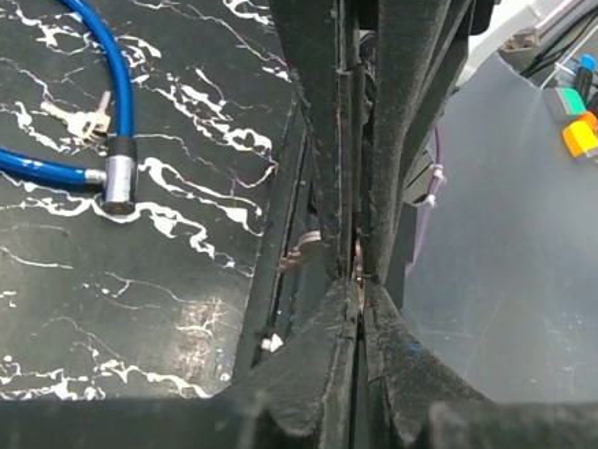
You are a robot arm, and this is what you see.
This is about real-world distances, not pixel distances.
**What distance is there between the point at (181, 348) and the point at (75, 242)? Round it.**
roughly 11cm

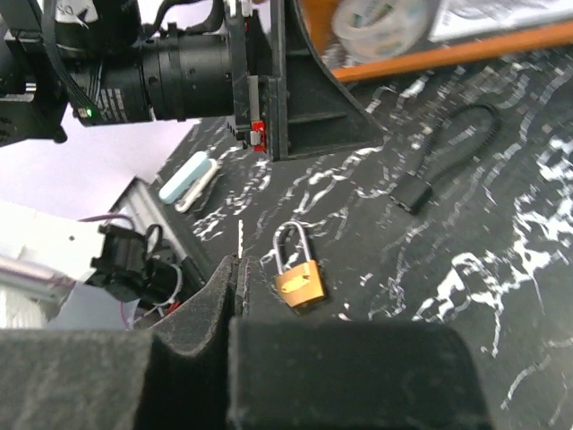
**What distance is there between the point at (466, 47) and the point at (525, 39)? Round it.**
roughly 6cm

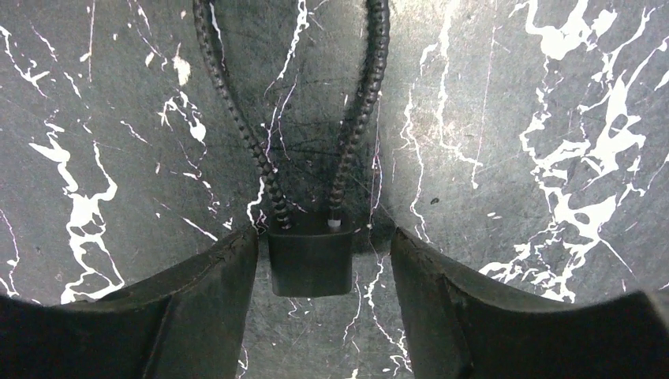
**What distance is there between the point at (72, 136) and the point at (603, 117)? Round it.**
roughly 20cm

